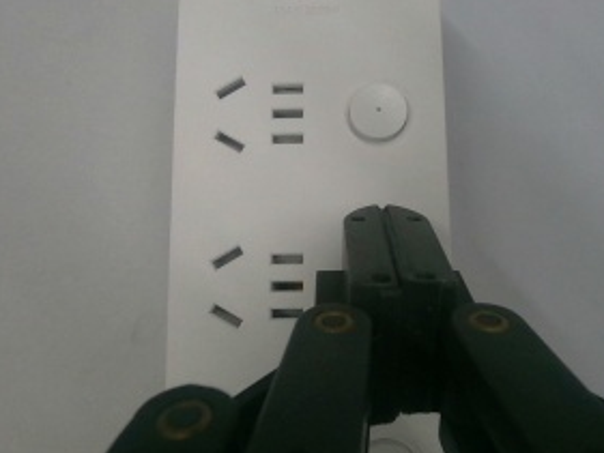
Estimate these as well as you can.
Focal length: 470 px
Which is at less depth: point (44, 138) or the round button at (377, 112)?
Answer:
The round button at (377, 112).
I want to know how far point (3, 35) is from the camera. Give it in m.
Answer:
0.157 m.
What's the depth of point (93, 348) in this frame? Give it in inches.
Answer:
5.7 in.
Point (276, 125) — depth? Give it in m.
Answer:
0.115 m.
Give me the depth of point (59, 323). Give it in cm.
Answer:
14.5 cm.
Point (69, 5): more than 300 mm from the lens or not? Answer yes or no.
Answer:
No.
